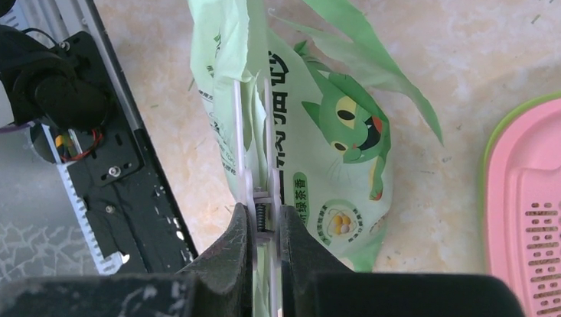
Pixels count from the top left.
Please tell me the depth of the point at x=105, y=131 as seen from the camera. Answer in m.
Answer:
0.425
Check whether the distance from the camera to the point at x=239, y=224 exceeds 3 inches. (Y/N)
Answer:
Y
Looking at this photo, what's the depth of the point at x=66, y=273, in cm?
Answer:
43.1
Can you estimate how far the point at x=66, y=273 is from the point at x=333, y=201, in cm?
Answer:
37.7
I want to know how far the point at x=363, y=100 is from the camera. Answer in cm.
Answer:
28.0
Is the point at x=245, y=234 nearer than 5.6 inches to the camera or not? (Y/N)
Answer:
Y
